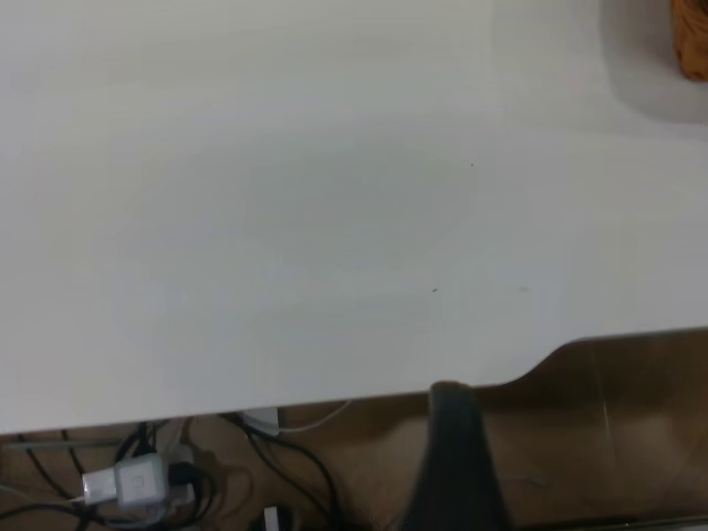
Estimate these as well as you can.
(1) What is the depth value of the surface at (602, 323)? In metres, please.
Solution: 0.456 m
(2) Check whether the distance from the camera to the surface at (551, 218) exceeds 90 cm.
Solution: no
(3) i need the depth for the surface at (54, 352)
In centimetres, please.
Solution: 45.8 cm
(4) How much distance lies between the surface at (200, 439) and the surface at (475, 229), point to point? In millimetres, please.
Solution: 1047 mm
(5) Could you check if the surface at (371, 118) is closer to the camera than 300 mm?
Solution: no
